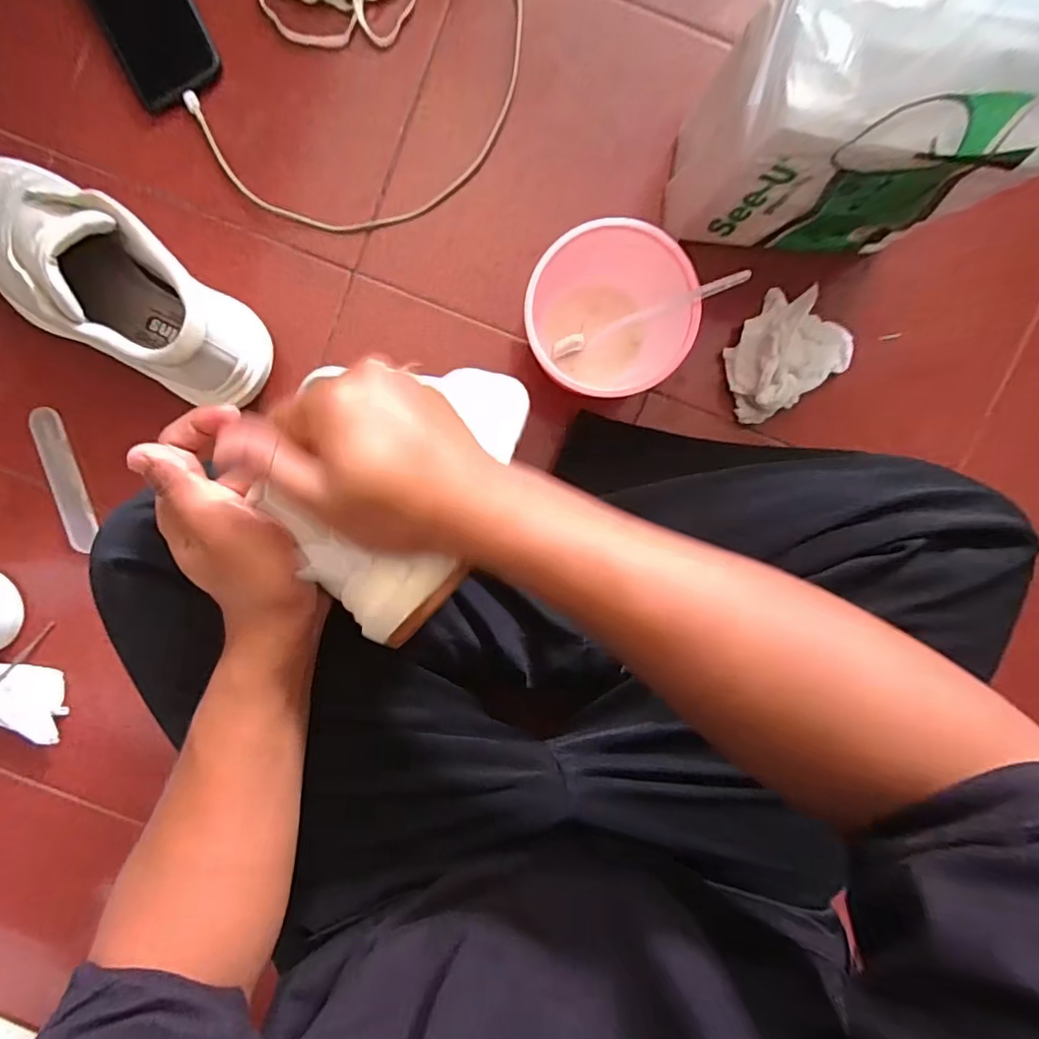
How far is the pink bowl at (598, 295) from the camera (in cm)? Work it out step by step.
Edges: (612, 217), (612, 399)
Physical size ≈ 15.8 cm
Apparent size = 399 - 217 = 182 px
Focal length ≈ 560 px
Distance from the camera = focal length × physical size / apparent size = 560 × 15.8 / 182 = 48.6 cm
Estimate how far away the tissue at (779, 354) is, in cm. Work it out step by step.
Edges: (734, 415), (853, 336)
Physical size ≈ 12.8 cm
Apparent size = √((853 - 734)² + (415 - 336)²) = 143 px
Distance from the camera = focal length × physical size / apparent size = 560 × 12.8 / 143 = 50.1 cm
